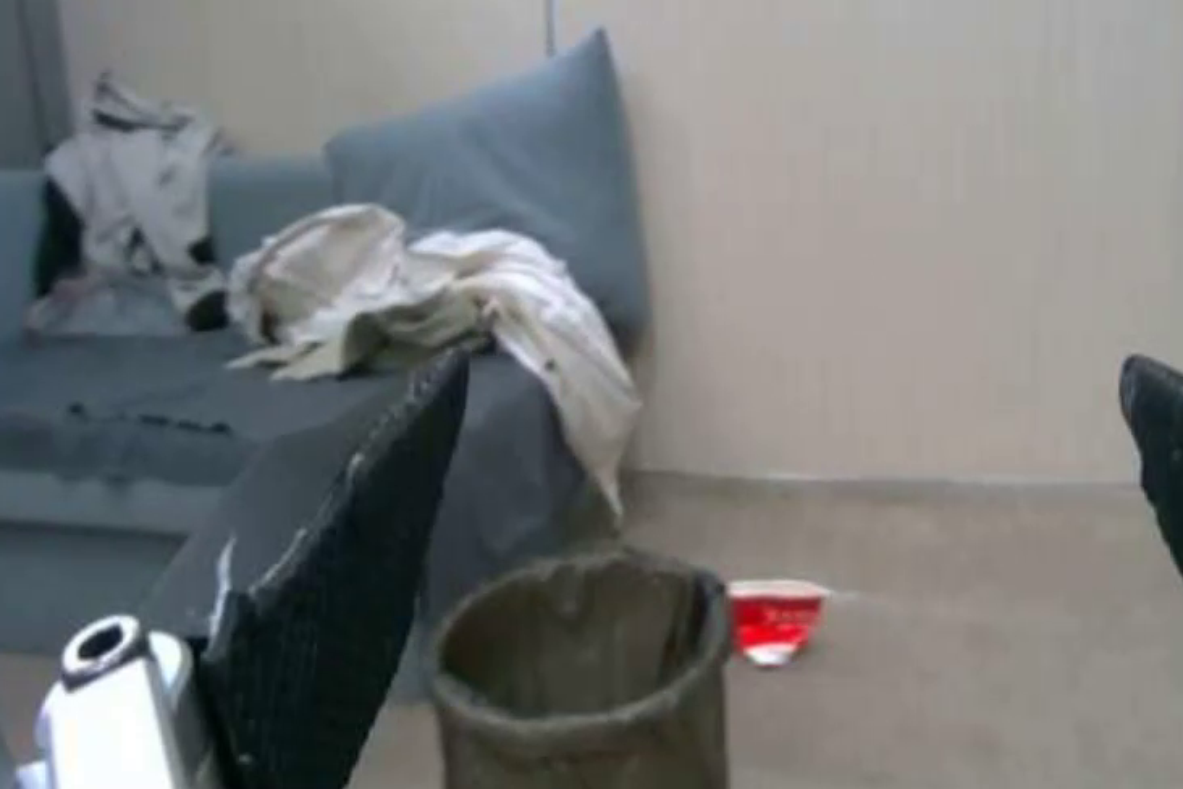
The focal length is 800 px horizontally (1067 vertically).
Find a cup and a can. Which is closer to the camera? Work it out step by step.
Cup: pixel (776, 620), depth ≈ 109.9 cm
Can: pixel (584, 728), depth ≈ 53.1 cm
Compare the depths: 53.1 < 109.9
Closer to the camera: can
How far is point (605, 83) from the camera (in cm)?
153.7
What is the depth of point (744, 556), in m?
1.378
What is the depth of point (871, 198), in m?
1.565
